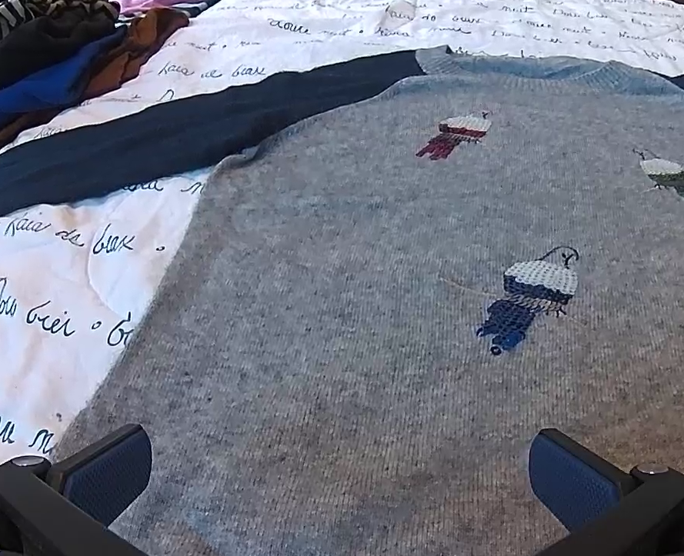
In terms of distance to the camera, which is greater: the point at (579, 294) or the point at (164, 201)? the point at (164, 201)
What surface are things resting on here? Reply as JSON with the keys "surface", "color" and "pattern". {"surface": "fabric sheet or cover", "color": "white", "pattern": "dark cursive handwriting"}
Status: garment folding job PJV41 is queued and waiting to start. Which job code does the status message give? The job code is PJV41.
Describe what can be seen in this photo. A knitted garment with a grey body and a dark sleeve is spread out on white fabric printed with cursive writing. Small stitched designs in different colours decorate its front, and a pile of other cloth lies at the top left. Two gripper fingers with blue pads show at the bottom of the view.
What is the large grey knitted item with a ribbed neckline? It is a sweater laid out flat.
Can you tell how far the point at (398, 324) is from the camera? 24.5 centimetres
